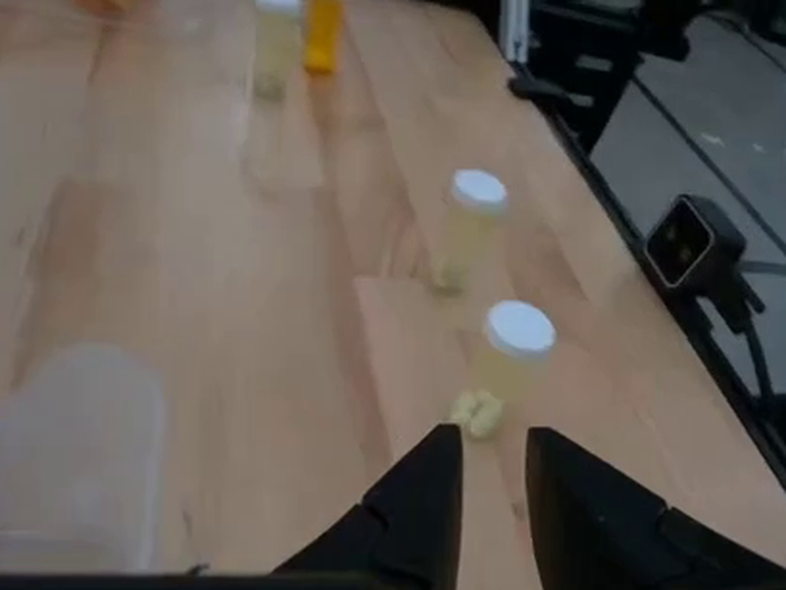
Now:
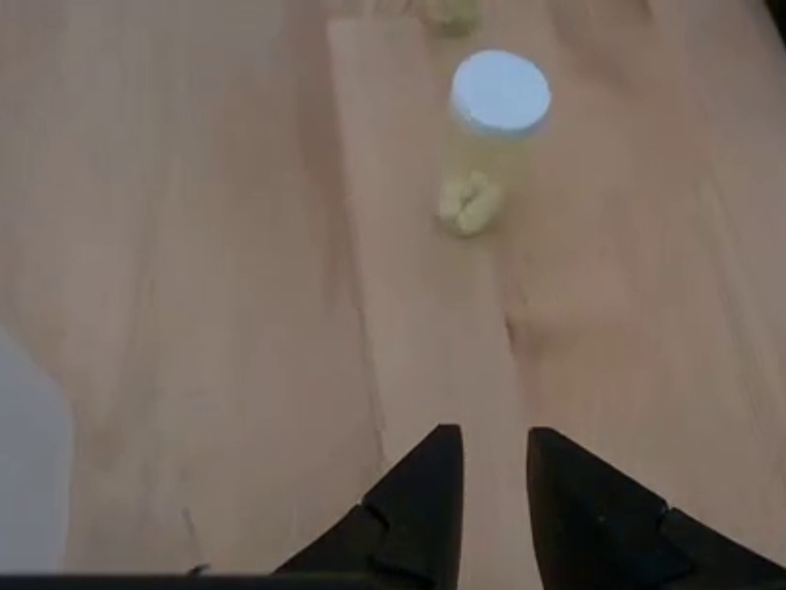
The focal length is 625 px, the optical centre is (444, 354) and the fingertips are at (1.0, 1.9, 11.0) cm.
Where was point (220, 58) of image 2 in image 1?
[275, 296]
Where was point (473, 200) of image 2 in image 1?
[482, 409]
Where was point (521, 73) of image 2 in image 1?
[532, 314]
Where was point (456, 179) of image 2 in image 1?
[467, 395]
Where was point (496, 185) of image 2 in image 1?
[504, 396]
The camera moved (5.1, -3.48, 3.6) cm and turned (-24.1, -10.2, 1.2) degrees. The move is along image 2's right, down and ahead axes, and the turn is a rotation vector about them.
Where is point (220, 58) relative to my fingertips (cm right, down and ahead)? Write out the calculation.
In image 1: (275, 296)
Lens distortion: small
Without the rotation = (275, 296) rotated by (24.1, 10.2, -1.2) degrees = (372, 12)
Disparity in x = 372 - 220 = 152 px
Pixels from centre = 372 - 444 = -72 px
Depth = (focal length * move right - pixels from centre * move ahead) / disparity = (625 * 5.1 - (-72) * 3.6) / 152 = (3187.5 - (-259.2)) / 152 = 3446.7 / 152 = 22.7 cm
Right of the camera = (x - centre x) * depth / focal length = (220 - 444) * 22.7 / 625 = -8.1 cm
Down from the camera = (y - centre y) * depth / focal length = (58 - 354) * 22.7 / 625 = -10.8 cm
Offset = (right, down, depth) - fingertips = (-8.1, -10.8, 22.7) - (1.0, 1.9, 11.0) = (-9.1, -12.7, 11.7) cm
Is that point where the fingertips would close? no
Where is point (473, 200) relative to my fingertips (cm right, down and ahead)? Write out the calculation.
In image 1: (482, 409)
Lens distortion: small
Without the rotation = (482, 409) rotated by (24.1, 10.2, -1.2) degrees = (601, 133)
Disparity in x = 601 - 473 = 128 px
Pixels from centre = 601 - 444 = 157 px
Depth = (focal length * move right - pixels from centre * move ahead) / disparity = (625 * 5.1 - 157 * 3.6) / 128 = (3187.5 - 565.2) / 128 = 2622.3 / 128 = 20.5 cm
Right of the camera = (x - centre x) * depth / focal length = (473 - 444) * 20.5 / 625 = 1.0 cm
Down from the camera = (y - centre y) * depth / focal length = (200 - 354) * 20.5 / 625 = -5.1 cm
Offset = (right, down, depth) - fingertips = (1.0, -5.1, 20.5) - (1.0, 1.9, 11.0) = (0.0, -7.0, 9.5) cm
Is that point where the fingertips would close? no
